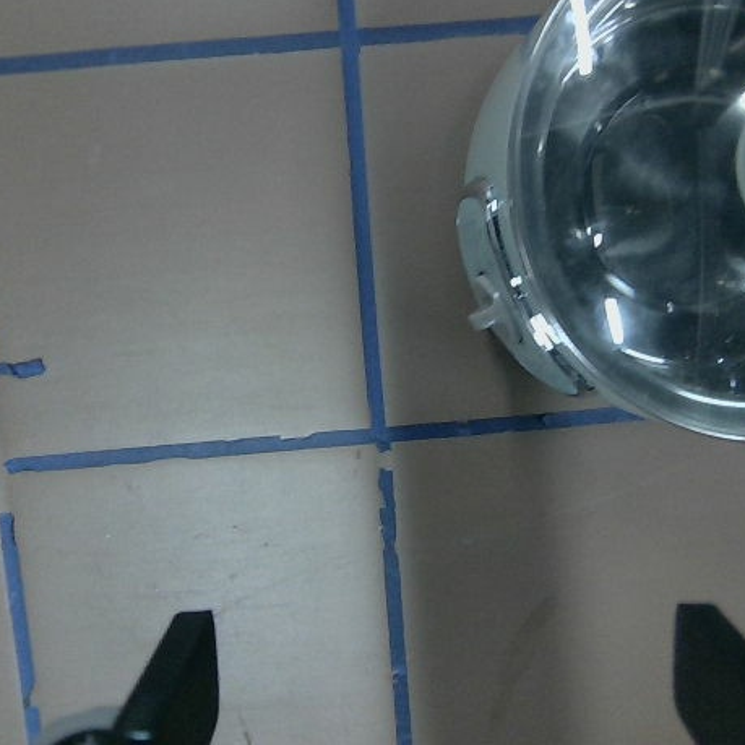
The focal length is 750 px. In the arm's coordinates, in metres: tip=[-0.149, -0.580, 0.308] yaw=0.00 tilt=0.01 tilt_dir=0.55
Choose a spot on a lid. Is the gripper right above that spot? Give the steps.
Lid: pixel (703, 132)
Where the gripper would land: (396, 400)
Offset right in the image: about 0.163 m
Offset up in the image: about 0.150 m
Image right, in the arm's axes = (cos(yaw), sin(yaw)) = (cos(0.00), sin(0.00)) = (1.000, 0.000)
Image up, in the arm's axes = (-sin(yaw), cos(yaw)) = (0.000, 1.000)
Move = offset right * image right + offset up * image up = 0.163 * (1.000, 0.000) + 0.150 * (0.000, 1.000) = (0.163, 0.150) m
New position = tip + move = (-0.149, -0.580) + (0.163, 0.150) = (0.014, -0.430) m
Length of the move = sqrt(0.163^2 + 0.150^2) = 0.222 m
Lined up (within 0.02 m)? 0.222 >= 0.02, so no
